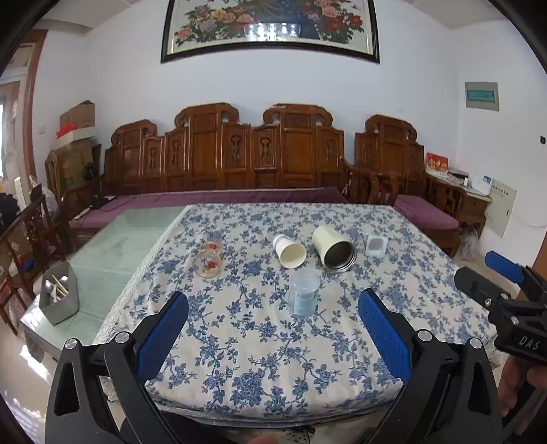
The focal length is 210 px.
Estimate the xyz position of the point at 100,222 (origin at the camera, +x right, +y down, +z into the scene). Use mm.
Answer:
(-1107, -12, 1022)

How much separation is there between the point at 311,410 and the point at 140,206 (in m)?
1.482

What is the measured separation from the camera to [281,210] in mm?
867

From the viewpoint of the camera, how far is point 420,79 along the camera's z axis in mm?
1251

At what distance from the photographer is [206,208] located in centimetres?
88.1

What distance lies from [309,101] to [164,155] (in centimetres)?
121.4

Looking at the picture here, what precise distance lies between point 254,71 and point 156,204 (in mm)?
1227

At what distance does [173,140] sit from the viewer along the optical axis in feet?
4.822

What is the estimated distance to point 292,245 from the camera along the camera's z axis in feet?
1.673

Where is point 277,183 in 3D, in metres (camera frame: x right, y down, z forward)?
(0.032, -0.285, 1.544)

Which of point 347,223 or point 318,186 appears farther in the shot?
point 318,186

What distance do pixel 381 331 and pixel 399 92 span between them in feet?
6.620

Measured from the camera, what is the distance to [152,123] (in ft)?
4.672

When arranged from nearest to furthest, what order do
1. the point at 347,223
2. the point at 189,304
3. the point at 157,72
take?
1. the point at 189,304
2. the point at 347,223
3. the point at 157,72

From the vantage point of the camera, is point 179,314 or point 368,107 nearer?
point 179,314

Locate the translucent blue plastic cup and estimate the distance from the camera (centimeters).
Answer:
[303, 292], 35.2 centimeters

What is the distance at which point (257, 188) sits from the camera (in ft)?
5.062

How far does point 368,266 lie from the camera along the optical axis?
52.7 cm
